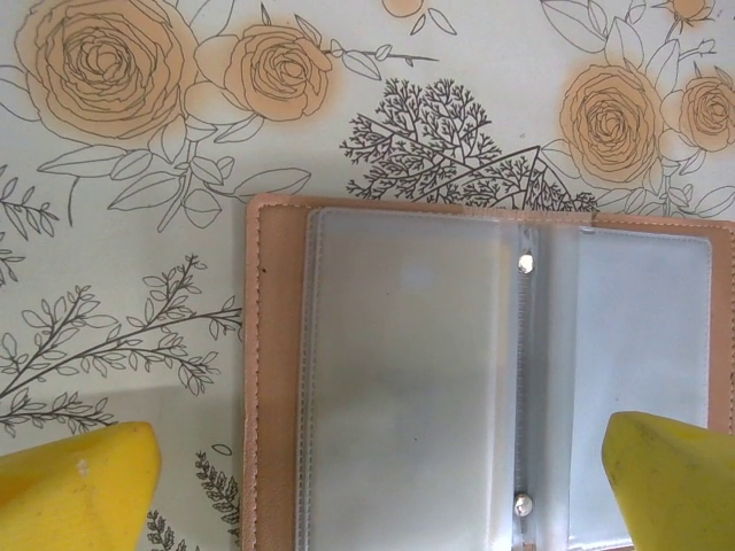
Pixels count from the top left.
(1) Looking at this photo, what's the depth of pixel (x=430, y=69) in inches? Leave out the unit.
Solution: 5
(2) Pixel (x=9, y=141) or pixel (x=603, y=278): which one is farther away from the camera?
Solution: pixel (x=603, y=278)
(3) Straight-line distance, pixel (x=541, y=247) to pixel (x=9, y=141) in inches? Leave out the unit.
Solution: 6
(4) At what distance from the camera does pixel (x=191, y=235) appear in inches? Leave out the unit.
Solution: 4
